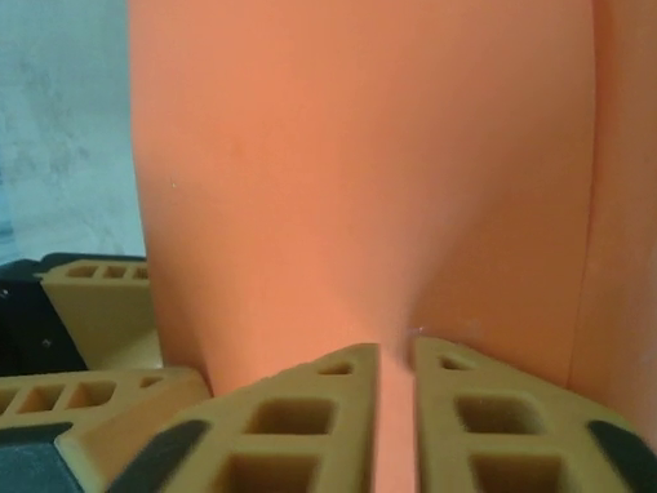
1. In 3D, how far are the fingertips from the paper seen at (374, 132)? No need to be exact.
4 centimeters
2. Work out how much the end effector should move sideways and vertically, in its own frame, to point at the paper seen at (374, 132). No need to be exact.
left: 1 centimeter and up: 4 centimeters
